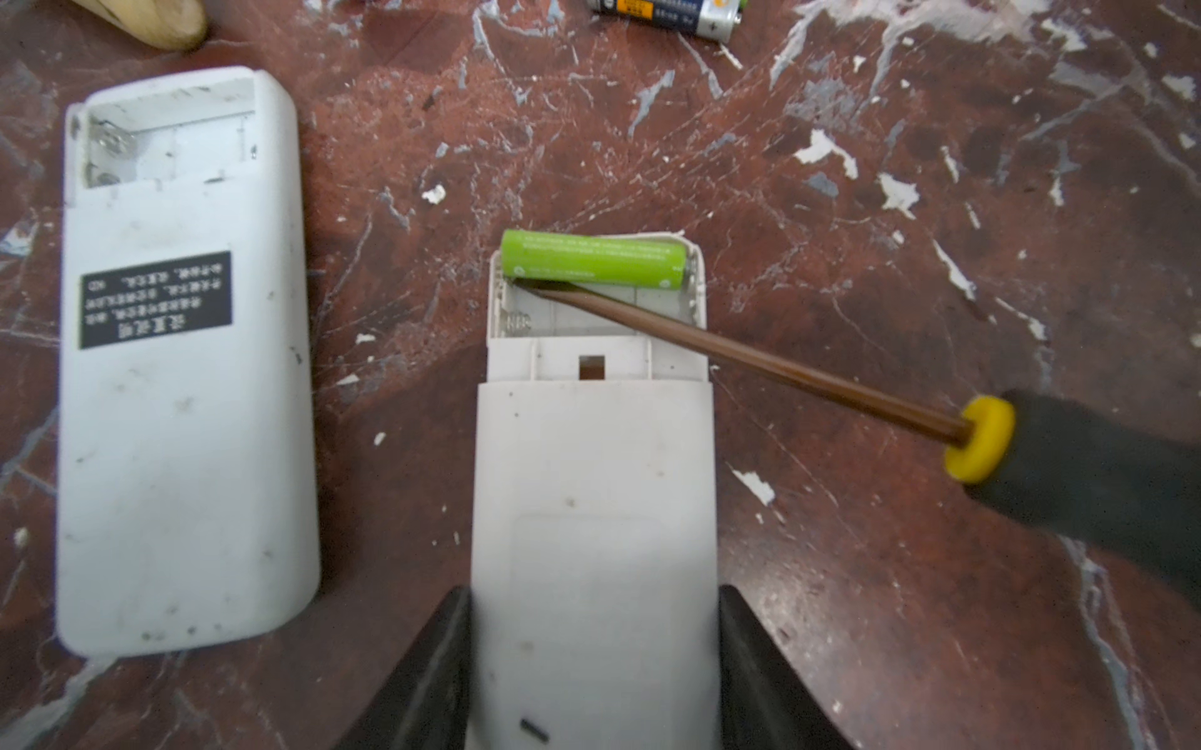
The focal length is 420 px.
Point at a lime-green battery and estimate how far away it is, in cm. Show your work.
Position in the image: (548, 256)
Opposite edges: (501, 253), (685, 265)
Span in the image = √((685 - 501)² + (265 - 253)²) = 184 px
Physical span ≈ 4.3 cm
Distance = focal length · physical span / span in the image = 420 · 4.3 / 184 = 9.8 cm
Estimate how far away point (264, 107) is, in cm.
10.8
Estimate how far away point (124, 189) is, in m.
0.103
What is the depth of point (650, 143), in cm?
11.8
